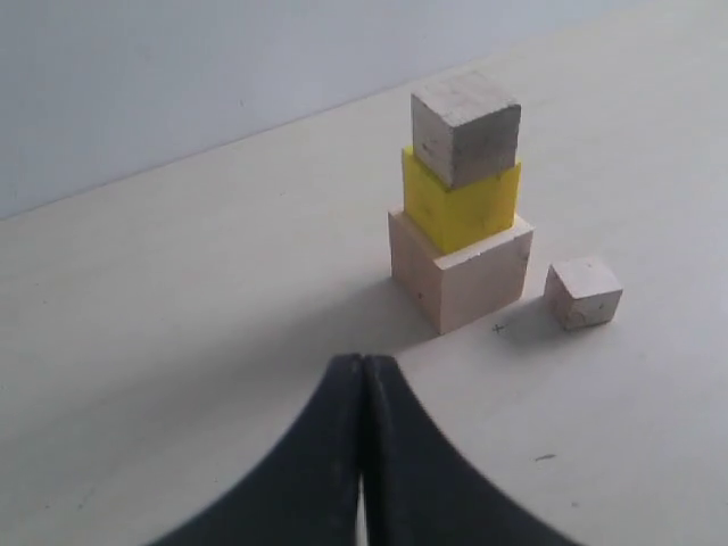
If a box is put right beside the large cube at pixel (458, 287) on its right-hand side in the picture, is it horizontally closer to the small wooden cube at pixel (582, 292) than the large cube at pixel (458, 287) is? yes
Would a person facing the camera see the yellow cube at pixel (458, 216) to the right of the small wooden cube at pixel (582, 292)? yes
